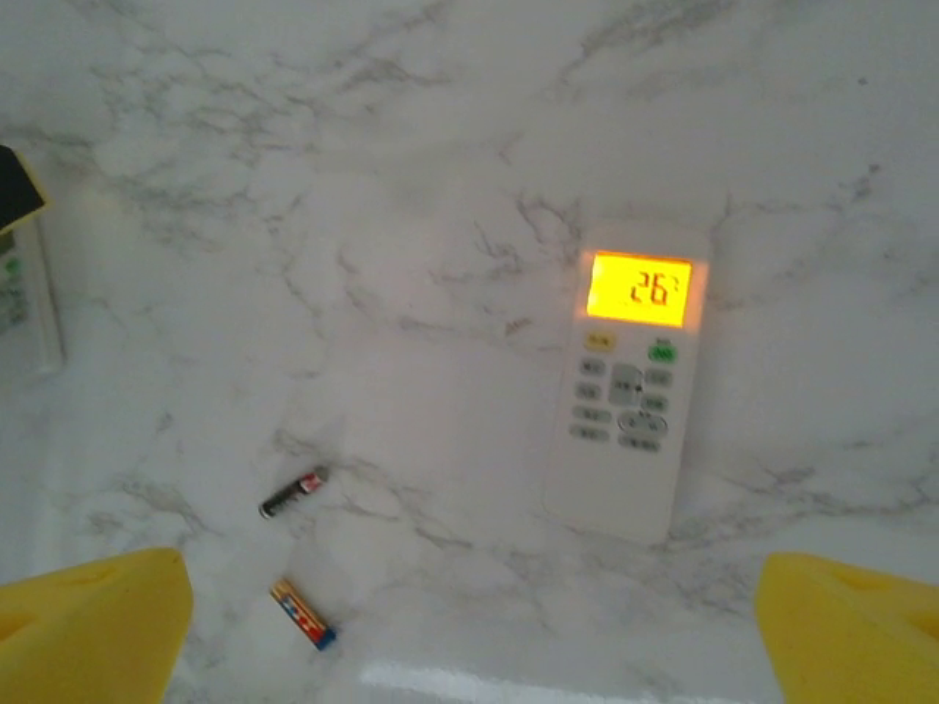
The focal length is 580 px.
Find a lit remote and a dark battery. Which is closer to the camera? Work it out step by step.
Lit remote: at (622, 424), depth ≈ 25.2 cm
Dark battery: at (294, 492), depth ≈ 29.9 cm
Comparison: 25.2 < 29.9
Closer: lit remote
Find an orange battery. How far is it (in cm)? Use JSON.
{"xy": [304, 613], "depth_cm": 29.4}
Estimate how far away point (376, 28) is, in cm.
31.4
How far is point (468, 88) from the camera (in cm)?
29.2
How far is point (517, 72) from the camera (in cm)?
28.3
